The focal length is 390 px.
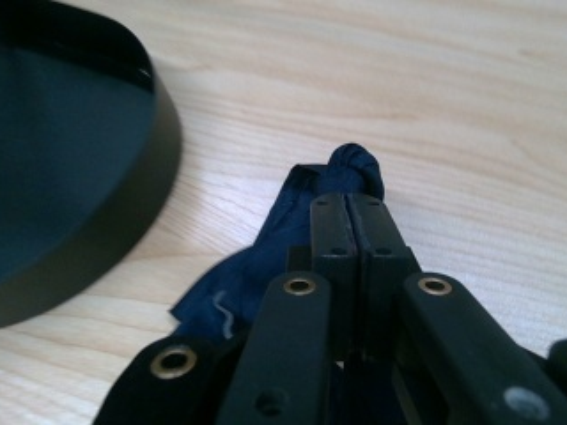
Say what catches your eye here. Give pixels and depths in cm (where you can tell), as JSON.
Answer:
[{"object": "dark blue cloth", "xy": [293, 239]}, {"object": "black oval tray", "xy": [116, 193], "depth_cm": 14.0}, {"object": "wooden table", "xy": [541, 133], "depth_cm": 16.4}]

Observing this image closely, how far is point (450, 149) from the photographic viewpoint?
0.547ft

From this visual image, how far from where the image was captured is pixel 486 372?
0.050 m

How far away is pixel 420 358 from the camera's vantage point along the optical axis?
0.068 m

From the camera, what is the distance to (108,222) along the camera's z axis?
143 millimetres

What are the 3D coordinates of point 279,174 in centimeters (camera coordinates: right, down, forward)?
(-0.2, -1.7, 17.2)

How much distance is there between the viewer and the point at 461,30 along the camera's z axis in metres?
0.204

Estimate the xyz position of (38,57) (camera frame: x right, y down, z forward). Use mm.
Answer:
(-139, -88, 229)

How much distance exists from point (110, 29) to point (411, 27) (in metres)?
0.158

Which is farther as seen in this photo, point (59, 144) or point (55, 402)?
point (59, 144)

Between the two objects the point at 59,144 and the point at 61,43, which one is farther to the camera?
the point at 61,43

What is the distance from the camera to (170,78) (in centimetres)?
21.2

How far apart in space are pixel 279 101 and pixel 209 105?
1.39 inches

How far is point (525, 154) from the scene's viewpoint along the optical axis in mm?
160

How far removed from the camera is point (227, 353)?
63 mm

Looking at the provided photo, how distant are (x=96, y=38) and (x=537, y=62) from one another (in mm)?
229

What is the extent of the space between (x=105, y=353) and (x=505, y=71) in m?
0.218

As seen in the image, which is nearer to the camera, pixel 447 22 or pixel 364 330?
pixel 364 330
